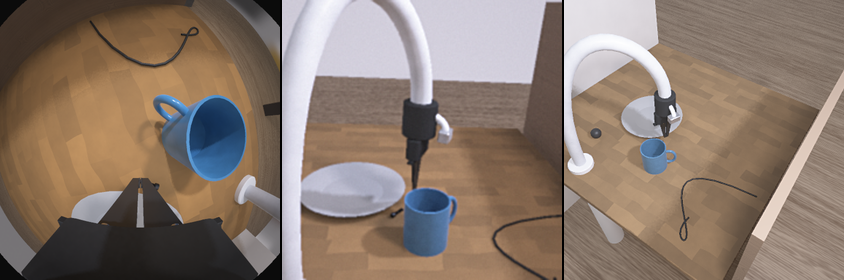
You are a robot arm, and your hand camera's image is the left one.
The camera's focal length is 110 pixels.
Checking the point at column 262, row 109 against the mug at column 206, row 135, the farther from the camera turns out to be the point at column 262, row 109.
The distance between the lens and the point at column 217, row 128 is 14.9 centimetres.
From the lens, the point at column 124, row 50 is about 17.8 centimetres away.
By my estimate, the point at column 230, row 91 is 18.9 centimetres from the camera.
Looking through the camera, the point at column 179, row 84 is about 18.6 centimetres away.
In this image, the depth of the point at column 139, row 40 is roughly 17.7 centimetres.
The point at column 34, row 184 lies at roughly 19.2 centimetres from the camera.
